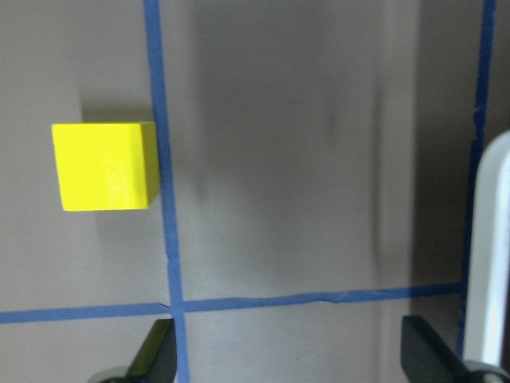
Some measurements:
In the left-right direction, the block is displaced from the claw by 10.0 centimeters left.
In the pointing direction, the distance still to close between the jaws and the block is 6.3 centimeters.
